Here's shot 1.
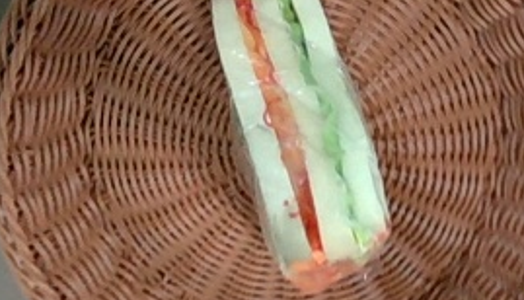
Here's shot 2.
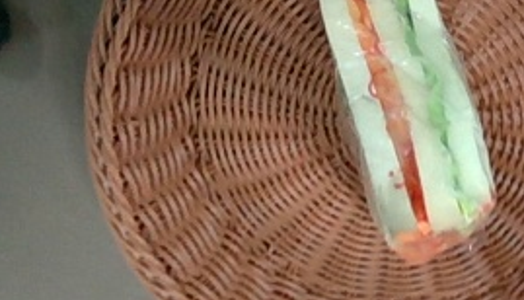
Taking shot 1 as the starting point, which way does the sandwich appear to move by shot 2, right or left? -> Right.
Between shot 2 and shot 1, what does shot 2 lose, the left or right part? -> Right.
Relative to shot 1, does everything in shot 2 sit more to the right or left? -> Right.
